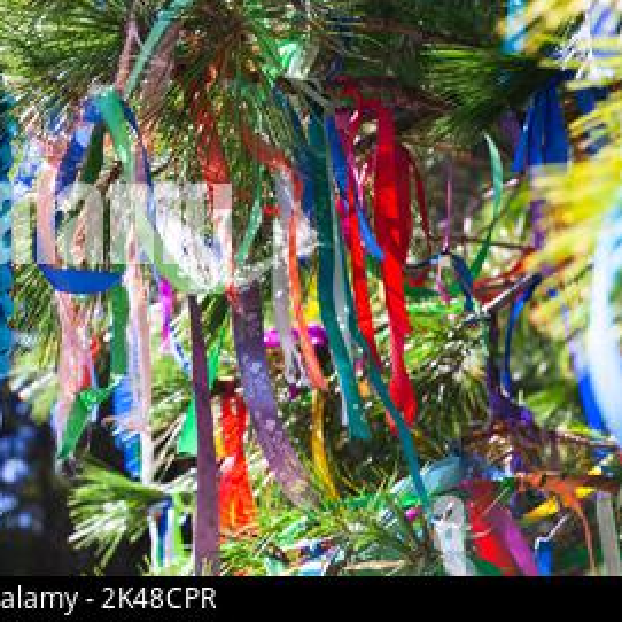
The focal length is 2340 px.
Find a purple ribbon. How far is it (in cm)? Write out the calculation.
Location: (203, 451)
Opposite edges: (196, 297), (210, 574)
Size in pixels = √((210 − 196)² + (574 − 297)²) = 277 px
True size ≈ 25.0 cm
Depth = focal length × true size / size in pixels = 2340 × 25.0 / 277 = 211.2 cm
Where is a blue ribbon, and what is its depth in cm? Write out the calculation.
Location: (345, 189)
Opposite edges: (327, 118), (377, 260)
Size in pixels = √((377 − 327)² + (260 − 118)²) = 151 px
True size ≈ 14.6 cm
Depth = focal length × true size / size in pixels = 2340 × 14.6 / 151 = 226.3 cm
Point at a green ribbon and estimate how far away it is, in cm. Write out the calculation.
Location: (329, 278)
Opposite edges: (311, 120), (352, 437)
Size in pixels = √((352 − 311)² + (437 − 120)²) = 320 px
True size ≈ 30.5 cm
Depth = focal length × true size / size in pixels = 2340 × 30.5 / 320 = 223.0 cm
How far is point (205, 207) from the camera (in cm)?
237.7
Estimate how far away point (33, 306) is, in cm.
251.1
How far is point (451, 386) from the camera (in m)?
2.862
